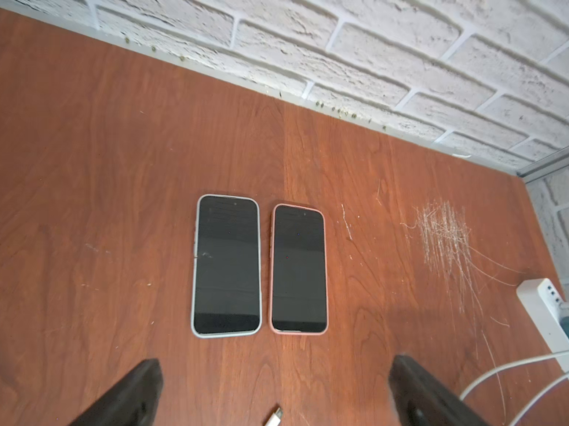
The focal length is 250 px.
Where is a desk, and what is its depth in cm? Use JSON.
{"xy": [46, 152], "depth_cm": 26.1}
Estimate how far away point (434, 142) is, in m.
0.537
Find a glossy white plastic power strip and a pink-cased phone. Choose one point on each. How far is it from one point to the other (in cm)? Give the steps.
Glossy white plastic power strip: at (537, 304), depth ~ 41.7 cm
Pink-cased phone: at (299, 266), depth ~ 31.0 cm
Difference in the image plane ~ 42.0 cm
Depth difference = 41.7 - 31.0 = 10.7 cm
Total distance = sqrt(difference in the image plane**2 + depth difference**2) = sqrt(42.0**2 + 10.7**2) = 43.3 cm
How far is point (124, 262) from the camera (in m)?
0.252
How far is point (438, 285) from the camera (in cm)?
38.5
